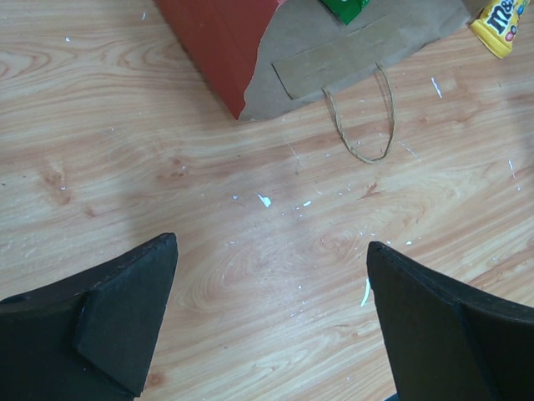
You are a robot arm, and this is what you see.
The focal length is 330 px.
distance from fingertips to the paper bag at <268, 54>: 9.0 inches
